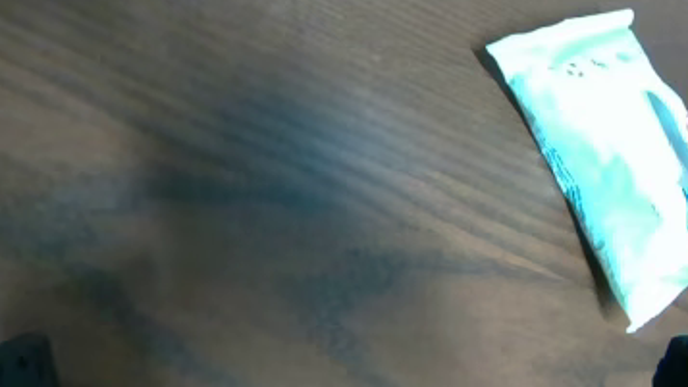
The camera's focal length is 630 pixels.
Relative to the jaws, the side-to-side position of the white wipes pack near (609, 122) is 101 millimeters right.
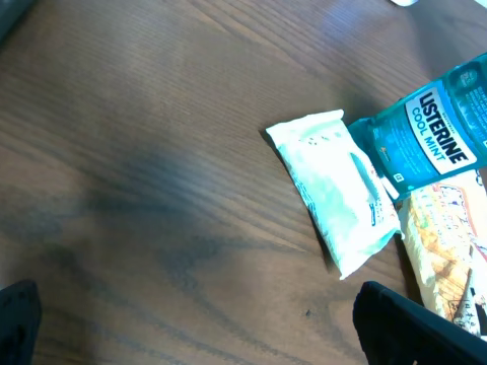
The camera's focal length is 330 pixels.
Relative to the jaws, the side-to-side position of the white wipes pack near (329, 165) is 100 millimeters right.
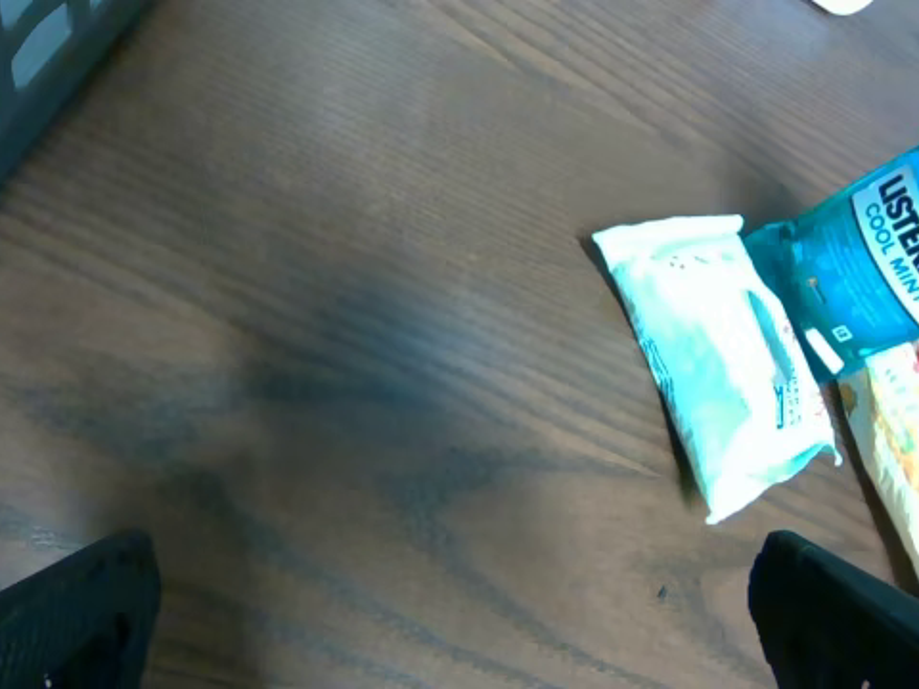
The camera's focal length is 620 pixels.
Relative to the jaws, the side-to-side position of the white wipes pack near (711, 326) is 102 millimeters right.
